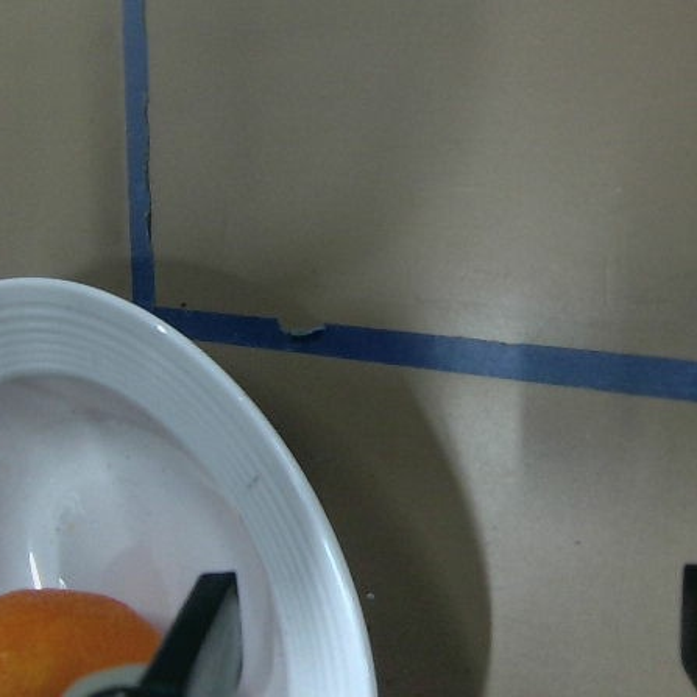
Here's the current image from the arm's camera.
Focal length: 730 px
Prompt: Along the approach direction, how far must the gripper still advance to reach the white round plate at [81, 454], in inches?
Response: 3.8 in

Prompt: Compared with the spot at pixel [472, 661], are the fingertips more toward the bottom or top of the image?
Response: top

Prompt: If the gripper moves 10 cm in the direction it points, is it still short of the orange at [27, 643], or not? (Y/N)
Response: N

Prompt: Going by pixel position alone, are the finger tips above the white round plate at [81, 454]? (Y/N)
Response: N

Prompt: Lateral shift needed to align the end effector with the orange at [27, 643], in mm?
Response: left: 119 mm

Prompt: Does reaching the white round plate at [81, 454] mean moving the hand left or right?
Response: left

